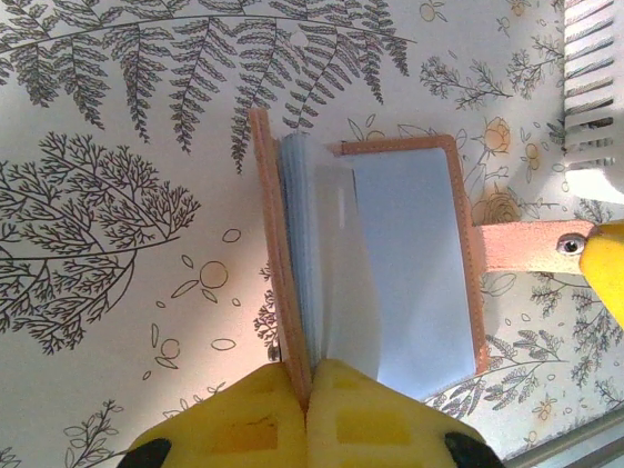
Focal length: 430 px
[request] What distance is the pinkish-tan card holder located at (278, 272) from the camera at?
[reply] Depth: 8.9 centimetres.
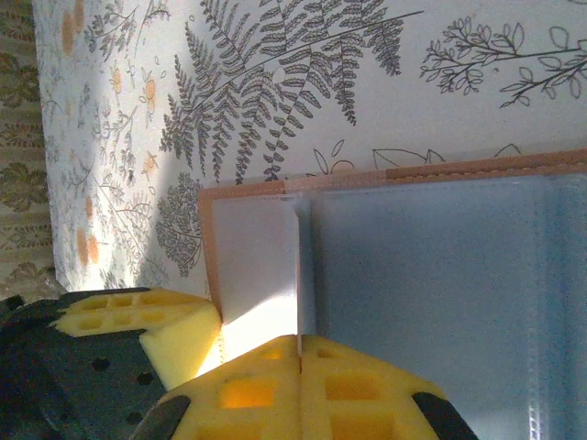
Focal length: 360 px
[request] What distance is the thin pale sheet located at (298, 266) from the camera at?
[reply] Depth: 12.3 centimetres.
